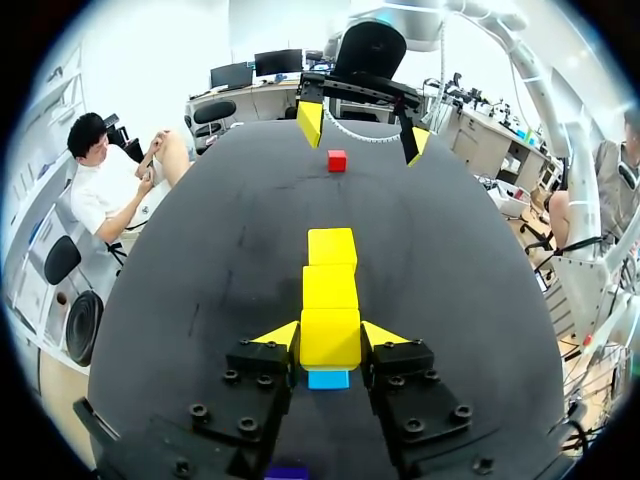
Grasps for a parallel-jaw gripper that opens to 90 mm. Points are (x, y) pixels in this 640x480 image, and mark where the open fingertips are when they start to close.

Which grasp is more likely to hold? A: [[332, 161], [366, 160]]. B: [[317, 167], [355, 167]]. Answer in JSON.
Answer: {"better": "B", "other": "finger_hits_object"}

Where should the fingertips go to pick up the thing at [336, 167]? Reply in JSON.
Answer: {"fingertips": [[317, 167], [354, 166]]}

